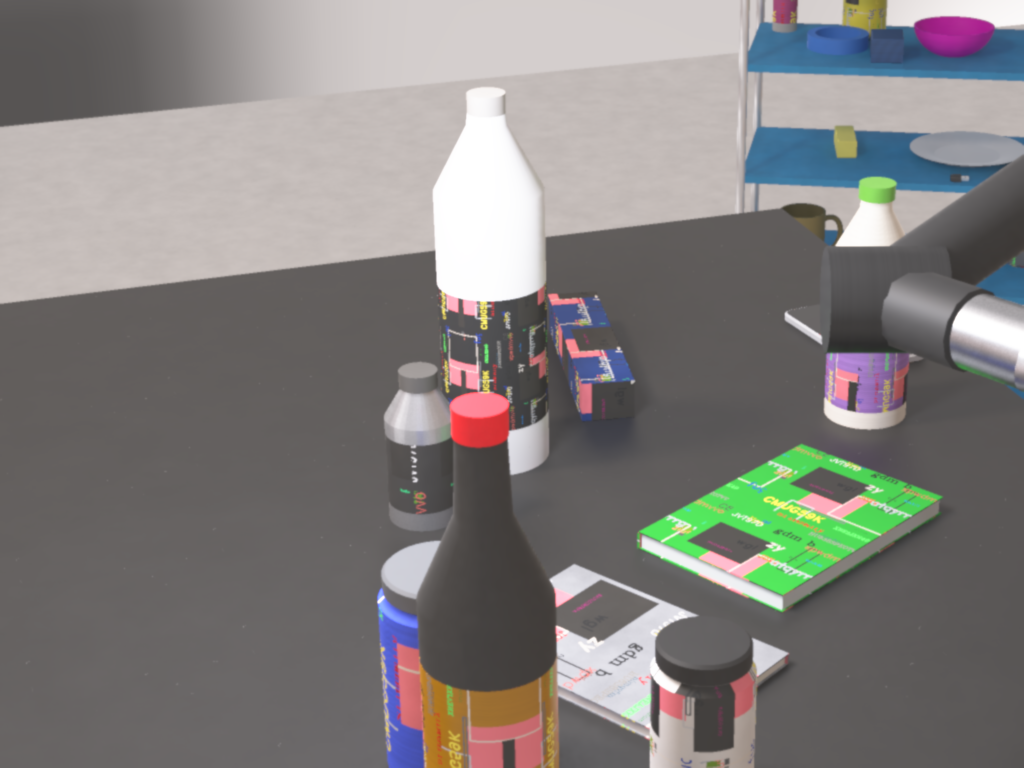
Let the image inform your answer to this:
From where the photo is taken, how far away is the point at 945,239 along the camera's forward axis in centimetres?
117.6

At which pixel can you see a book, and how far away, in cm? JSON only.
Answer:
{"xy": [790, 526], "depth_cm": 145.5}

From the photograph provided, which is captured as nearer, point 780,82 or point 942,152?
point 942,152

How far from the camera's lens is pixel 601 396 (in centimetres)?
165.6

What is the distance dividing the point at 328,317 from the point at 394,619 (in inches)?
31.00

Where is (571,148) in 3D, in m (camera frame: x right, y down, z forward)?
(0.164, -0.648, 5.278)

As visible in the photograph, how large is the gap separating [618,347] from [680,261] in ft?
1.04

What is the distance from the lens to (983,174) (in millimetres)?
3185

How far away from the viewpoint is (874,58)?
311.3cm

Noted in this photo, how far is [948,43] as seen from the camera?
3096 mm

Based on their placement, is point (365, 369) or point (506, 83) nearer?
point (365, 369)

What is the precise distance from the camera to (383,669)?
46.18 inches

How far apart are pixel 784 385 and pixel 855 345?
56.1 centimetres

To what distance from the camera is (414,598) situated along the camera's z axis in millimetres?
1128

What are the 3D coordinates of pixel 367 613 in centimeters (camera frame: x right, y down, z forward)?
(-10.4, 16.6, 138.4)

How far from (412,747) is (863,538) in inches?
16.97

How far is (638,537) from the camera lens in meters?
1.46

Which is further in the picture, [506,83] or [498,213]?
[506,83]
